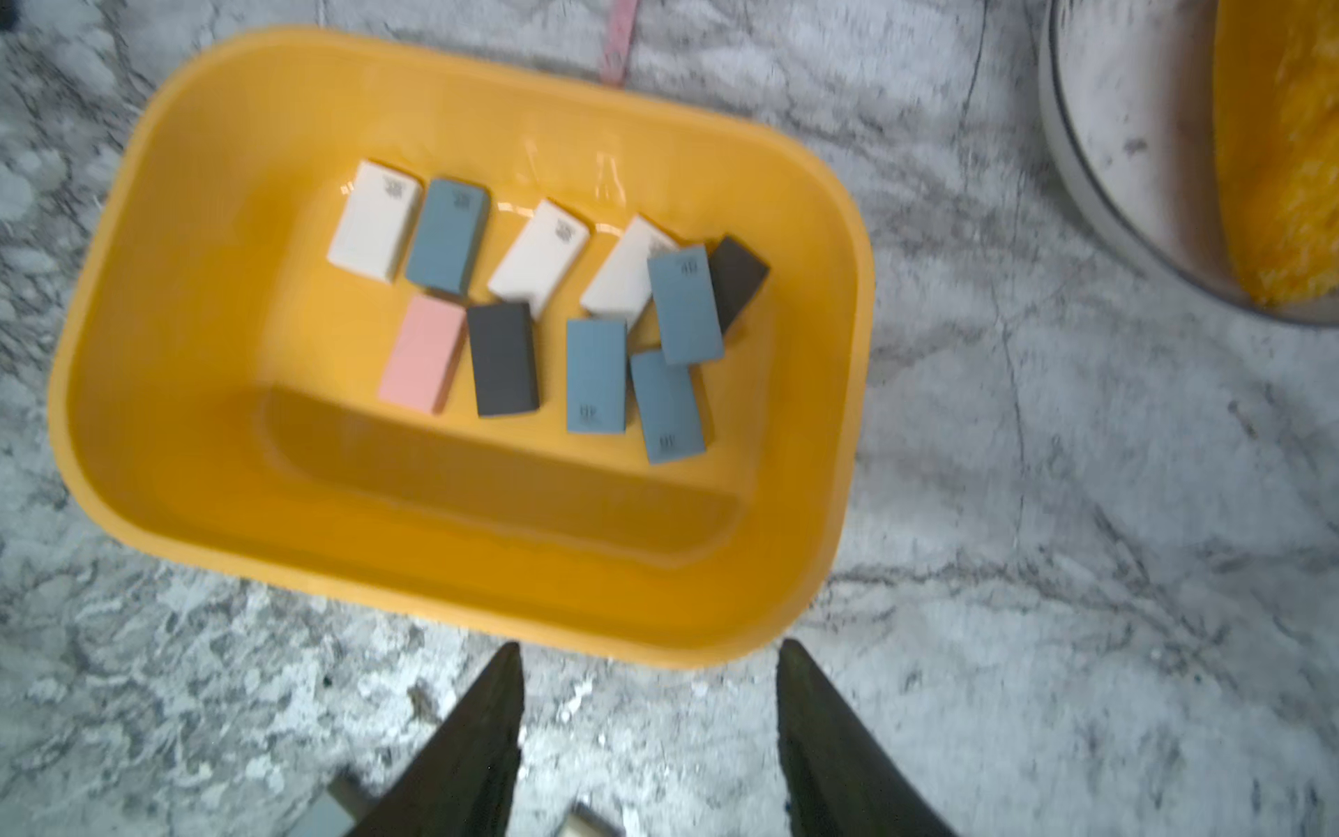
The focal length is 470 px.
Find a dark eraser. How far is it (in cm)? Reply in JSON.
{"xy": [499, 323], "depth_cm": 19.5}
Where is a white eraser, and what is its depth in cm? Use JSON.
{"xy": [383, 199], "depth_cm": 20.5}
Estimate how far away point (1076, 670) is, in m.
0.203
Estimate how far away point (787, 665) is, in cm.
9.0
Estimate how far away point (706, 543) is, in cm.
20.2
